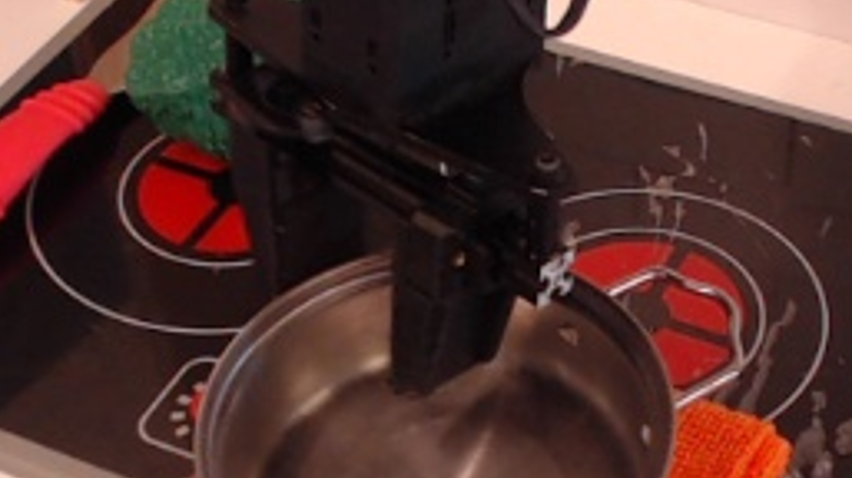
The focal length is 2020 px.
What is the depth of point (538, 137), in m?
0.398
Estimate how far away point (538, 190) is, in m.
0.385
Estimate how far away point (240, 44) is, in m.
0.438
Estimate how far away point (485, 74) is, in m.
0.413
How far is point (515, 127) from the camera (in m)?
0.400
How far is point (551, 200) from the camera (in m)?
0.391
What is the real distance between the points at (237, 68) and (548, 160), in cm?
9.0
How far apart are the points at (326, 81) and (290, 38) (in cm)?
2.3
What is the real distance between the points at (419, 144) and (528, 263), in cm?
3.2
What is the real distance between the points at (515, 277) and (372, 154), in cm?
4.6
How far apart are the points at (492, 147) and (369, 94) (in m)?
0.027
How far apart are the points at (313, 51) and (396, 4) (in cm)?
2.9
